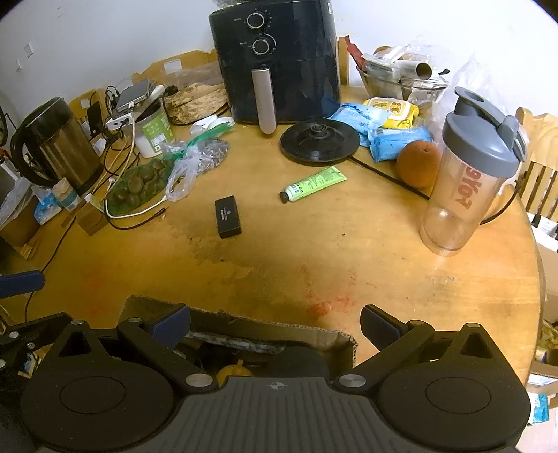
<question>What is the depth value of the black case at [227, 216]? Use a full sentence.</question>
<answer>The distance between the lens and the black case at [227, 216] is 381 millimetres.</answer>
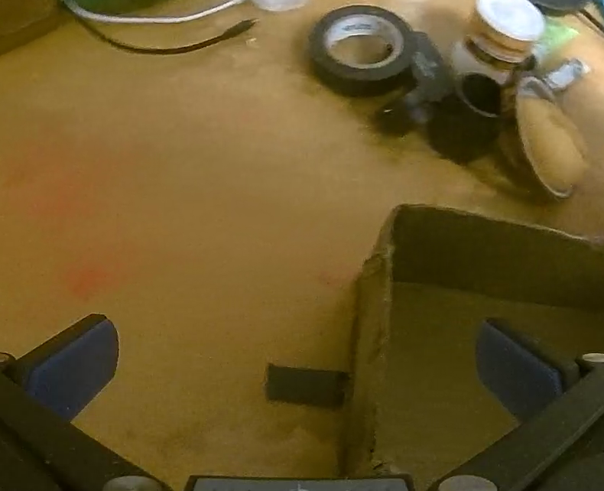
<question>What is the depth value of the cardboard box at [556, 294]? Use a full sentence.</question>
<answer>The distance between the lens and the cardboard box at [556, 294] is 307 millimetres.</answer>
